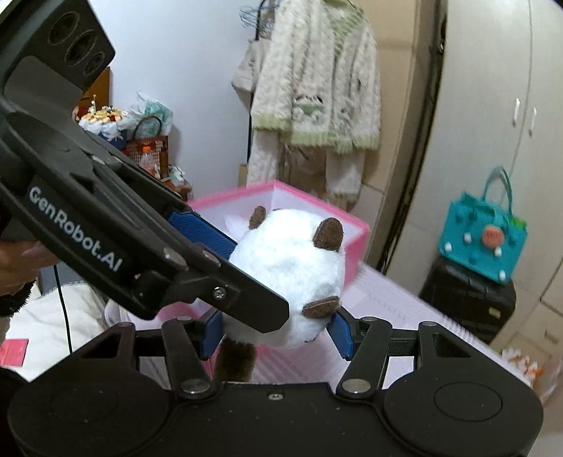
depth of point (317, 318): 125 millimetres
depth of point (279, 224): 127 millimetres
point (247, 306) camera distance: 105 millimetres
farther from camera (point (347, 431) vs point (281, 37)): Point (281, 37)
